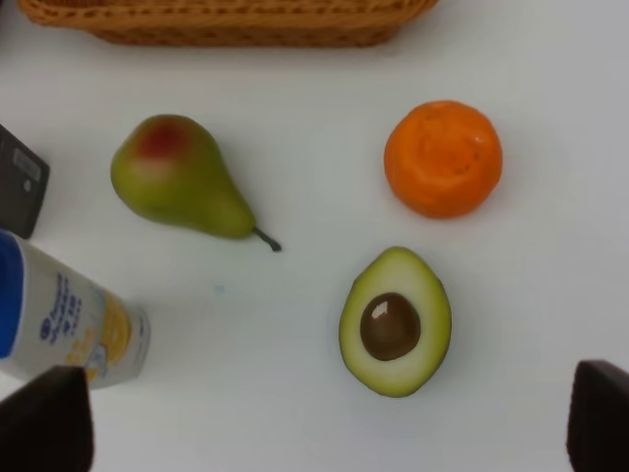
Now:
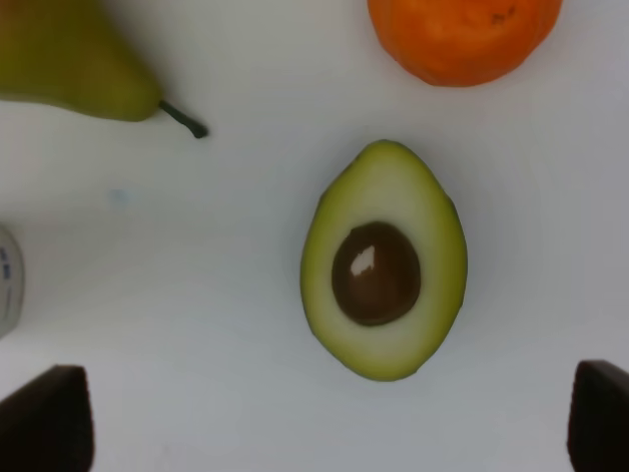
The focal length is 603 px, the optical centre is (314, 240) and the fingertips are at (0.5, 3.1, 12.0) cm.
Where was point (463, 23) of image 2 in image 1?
[439, 175]
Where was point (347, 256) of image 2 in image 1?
[370, 310]
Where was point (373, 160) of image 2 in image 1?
[388, 257]
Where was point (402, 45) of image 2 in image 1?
[403, 188]
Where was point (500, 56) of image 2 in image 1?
[464, 194]
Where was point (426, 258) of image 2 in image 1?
[423, 315]
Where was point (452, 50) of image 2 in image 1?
[433, 189]
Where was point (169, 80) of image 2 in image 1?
[260, 215]
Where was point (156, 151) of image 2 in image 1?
[247, 260]
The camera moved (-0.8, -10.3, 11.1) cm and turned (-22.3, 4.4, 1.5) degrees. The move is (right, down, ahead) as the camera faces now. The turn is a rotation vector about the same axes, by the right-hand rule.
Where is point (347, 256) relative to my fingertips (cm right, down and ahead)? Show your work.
Same point in image 1: (370, 310)
Lens distortion: small
With the camera's turn undone = (370, 310) rotated by (22.3, -4.4, -1.5) degrees = (323, 70)
Disparity in y = 70 − 256 = -186 px
Pixels from centre = 70 − 240 = -170 px
Depth = (focal length × move down − pixels from centre × move ahead) / disparity = (603 × (-10.3) − (-170) × 11.1) / (-186) = (-6210.9 − (-1887)) / (-186) = -4323.9 / (-186) = 23.2 cm
Right of the camera = (x − centre x) × depth / focal length = (347 − 314) × 23.2 / 603 = 1.3 cm
Down from the camera = (y − centre y) × depth / focal length = (256 − 240) × 23.2 / 603 = 0.6 cm
Offset = (right, down, depth) − fingertips = (1.3, 0.6, 23.2) − (0.5, 3.1, 12.0) = (0.8, -2.5, 11.2) cm
If I closed now, would that point be between the fingertips? no
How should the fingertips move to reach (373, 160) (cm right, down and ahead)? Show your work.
Same point in image 1: (388, 257)
Lens distortion: small
With the camera's turn undone = (388, 257) rotated by (22.3, -4.4, -1.5) degrees = (341, 11)
Disparity in y = 11 − 160 = -149 px
Pixels from centre = 11 − 240 = -229 px
Depth = (focal length × move down − pixels from centre × move ahead) / disparity = (603 × (-10.3) − (-229) × 11.1) / (-149) = (-6210.9 − (-2541.9)) / (-149) = -3669 / (-149) = 24.6 cm
Right of the camera = (x − centre x) × depth / focal length = (373 − 314) × 24.6 / 603 = 2.4 cm
Down from the camera = (y − centre y) × depth / focal length = (160 − 240) × 24.6 / 603 = -3.3 cm
Offset = (right, down, depth) − fingertips = (2.4, -3.3, 24.6) − (0.5, 3.1, 12.0) = (1.9, -6.4, 12.6) cm
If I closed now, would that point be between the fingertips? no
